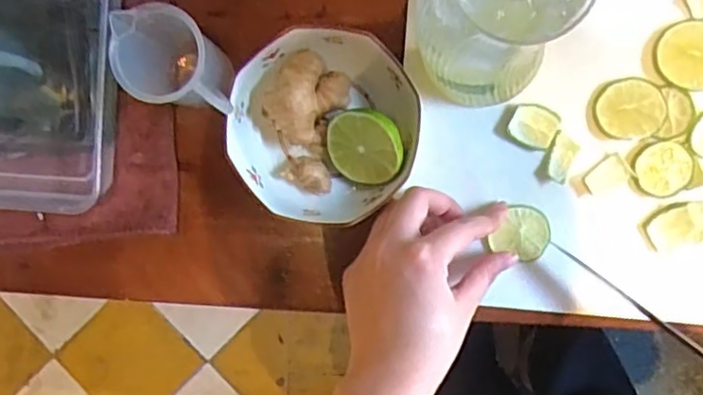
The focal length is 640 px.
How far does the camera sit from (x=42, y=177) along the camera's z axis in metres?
0.440

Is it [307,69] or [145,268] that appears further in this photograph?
[145,268]

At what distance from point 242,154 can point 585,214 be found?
0.726 ft

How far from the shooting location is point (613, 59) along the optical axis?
404 mm

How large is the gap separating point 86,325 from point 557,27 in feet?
3.862

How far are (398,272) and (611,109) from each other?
0.174m

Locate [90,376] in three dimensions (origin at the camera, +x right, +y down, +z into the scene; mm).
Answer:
(-499, 342, 1222)

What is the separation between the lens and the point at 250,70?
39.9 centimetres

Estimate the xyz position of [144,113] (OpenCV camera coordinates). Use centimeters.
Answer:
(-14.1, -5.7, 43.6)

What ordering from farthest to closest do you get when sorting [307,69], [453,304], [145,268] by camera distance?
[145,268] > [307,69] > [453,304]

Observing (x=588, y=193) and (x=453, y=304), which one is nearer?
(x=453, y=304)

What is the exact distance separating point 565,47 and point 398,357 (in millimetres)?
220

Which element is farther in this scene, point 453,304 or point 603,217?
point 603,217

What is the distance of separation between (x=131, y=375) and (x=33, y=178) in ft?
2.946

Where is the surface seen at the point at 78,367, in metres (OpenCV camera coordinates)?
(-0.526, 0.328, 1.231)

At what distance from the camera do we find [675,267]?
1.318 feet

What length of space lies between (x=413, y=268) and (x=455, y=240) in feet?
0.114

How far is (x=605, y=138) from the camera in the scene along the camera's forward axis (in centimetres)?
40.2

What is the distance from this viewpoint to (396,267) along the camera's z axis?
14.04 inches

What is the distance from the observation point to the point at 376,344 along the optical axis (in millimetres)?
354

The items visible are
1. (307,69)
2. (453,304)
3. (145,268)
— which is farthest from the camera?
(145,268)

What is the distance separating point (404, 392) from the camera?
33.6 centimetres

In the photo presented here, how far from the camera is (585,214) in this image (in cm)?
40.6
